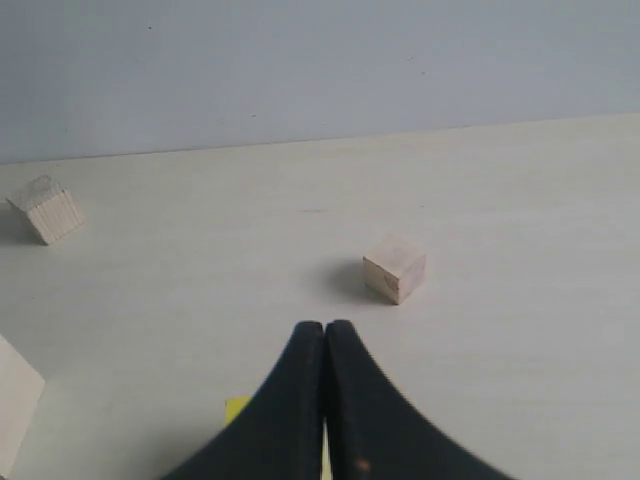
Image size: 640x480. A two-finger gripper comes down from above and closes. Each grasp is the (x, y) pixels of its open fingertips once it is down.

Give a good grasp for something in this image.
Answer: [[352, 262], [438, 292]]

